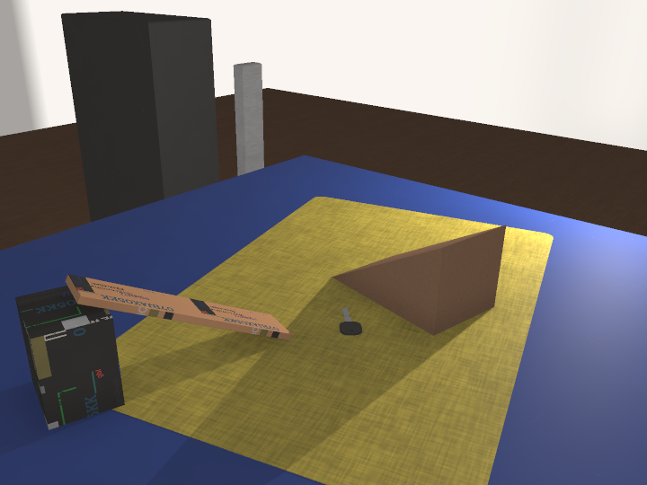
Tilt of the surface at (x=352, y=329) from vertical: 87°
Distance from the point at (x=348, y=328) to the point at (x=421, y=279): 0.100 m
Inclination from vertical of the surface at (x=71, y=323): 88°
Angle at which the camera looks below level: 24°
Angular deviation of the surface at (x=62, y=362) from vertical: 0°
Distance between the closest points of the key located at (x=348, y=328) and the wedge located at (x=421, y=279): 0.040 m
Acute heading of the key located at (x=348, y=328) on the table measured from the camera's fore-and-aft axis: 6°
